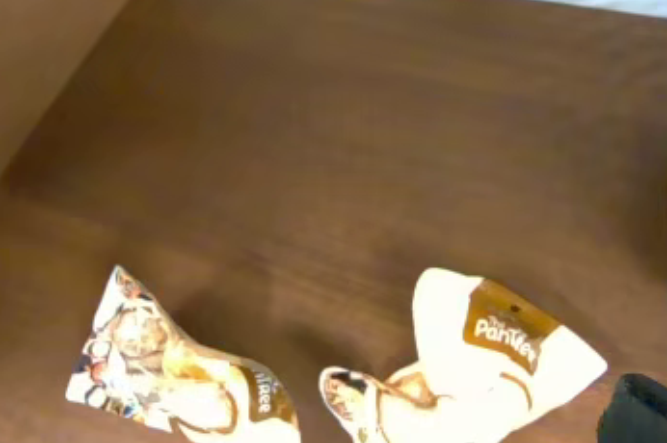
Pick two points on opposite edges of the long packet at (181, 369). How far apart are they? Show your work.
True size ≈ 18.3 cm
Edge pixels: (91, 332), (296, 417)
Size in pixels = √((296 - 91)² + (417 - 332)²) = 222 px
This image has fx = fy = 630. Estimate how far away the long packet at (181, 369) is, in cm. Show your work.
Distance from the camera = focal length · true size / size in pixels = 630 · 18.3 / 222 = 51.9 cm
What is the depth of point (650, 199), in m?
0.563
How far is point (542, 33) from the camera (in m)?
0.689
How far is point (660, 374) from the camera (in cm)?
48.3
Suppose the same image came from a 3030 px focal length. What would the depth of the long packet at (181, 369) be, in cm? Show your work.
Distance from the camera = focal length · true size / size in pixels = 3030 · 18.3 / 222 = 249.8 cm
